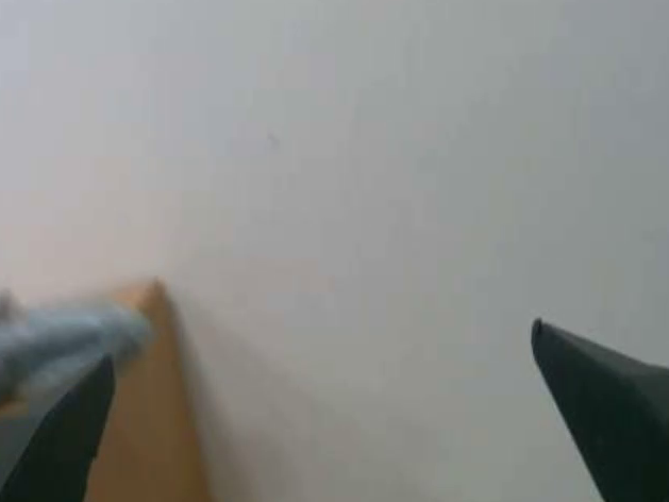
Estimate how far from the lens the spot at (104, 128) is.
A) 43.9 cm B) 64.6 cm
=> B
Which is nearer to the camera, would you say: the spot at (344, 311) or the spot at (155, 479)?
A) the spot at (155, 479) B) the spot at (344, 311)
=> A
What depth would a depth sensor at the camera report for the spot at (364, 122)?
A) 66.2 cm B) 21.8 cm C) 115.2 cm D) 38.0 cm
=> A
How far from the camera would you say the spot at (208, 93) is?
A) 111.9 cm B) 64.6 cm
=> B
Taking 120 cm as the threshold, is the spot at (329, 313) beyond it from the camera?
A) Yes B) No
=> B
